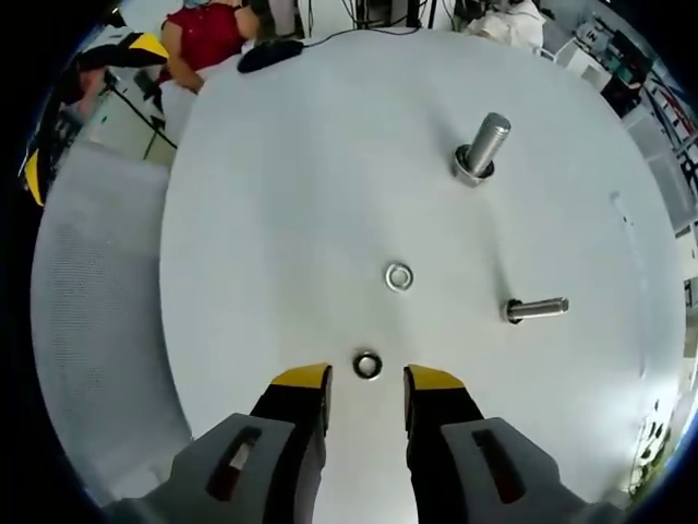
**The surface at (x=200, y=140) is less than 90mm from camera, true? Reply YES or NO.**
NO

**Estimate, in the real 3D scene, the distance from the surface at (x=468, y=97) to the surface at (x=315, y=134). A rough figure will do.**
191mm

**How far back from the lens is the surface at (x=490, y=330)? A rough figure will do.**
145mm

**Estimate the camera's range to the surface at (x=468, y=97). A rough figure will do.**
201mm

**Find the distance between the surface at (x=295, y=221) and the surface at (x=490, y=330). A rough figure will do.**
168mm

